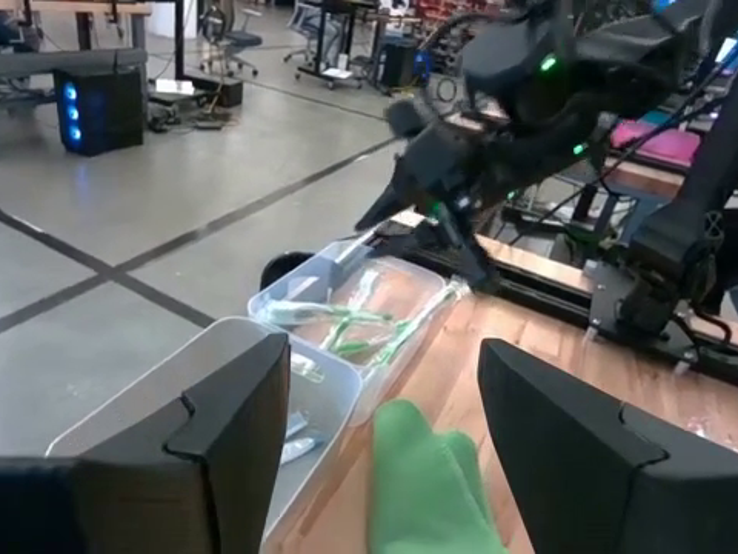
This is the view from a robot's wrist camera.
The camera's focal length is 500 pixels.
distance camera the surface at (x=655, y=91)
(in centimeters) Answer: About 37.3 centimeters.
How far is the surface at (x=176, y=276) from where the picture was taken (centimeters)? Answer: Somewhere near 211.4 centimeters.
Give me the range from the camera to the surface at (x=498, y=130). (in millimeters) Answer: Roughly 387 millimeters.
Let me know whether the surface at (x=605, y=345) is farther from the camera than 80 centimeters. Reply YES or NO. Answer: NO
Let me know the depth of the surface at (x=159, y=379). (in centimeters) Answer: The camera is 36.2 centimeters from the surface at (x=159, y=379).
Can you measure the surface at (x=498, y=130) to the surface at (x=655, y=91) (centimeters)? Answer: I get 11.3 centimeters.
